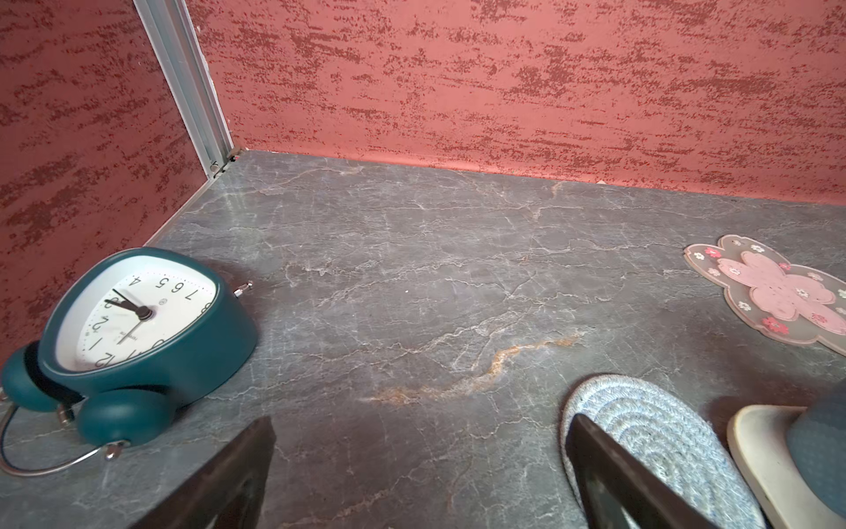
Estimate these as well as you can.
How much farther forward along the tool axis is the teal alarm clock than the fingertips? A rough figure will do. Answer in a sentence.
To be level with the teal alarm clock, the gripper must still advance 0.06 meters.
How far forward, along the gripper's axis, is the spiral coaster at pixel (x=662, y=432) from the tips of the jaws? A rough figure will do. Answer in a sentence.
For the fingertips to be even with the spiral coaster at pixel (x=662, y=432), the arm must advance 0.06 meters.
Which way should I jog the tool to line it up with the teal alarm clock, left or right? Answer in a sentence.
Relative to my fingers, the teal alarm clock is on my left.
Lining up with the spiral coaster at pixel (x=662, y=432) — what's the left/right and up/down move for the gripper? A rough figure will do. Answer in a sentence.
Lining up the fingers on the spiral coaster at pixel (x=662, y=432) means moving them 0.15 meters right and 0.09 meters down.
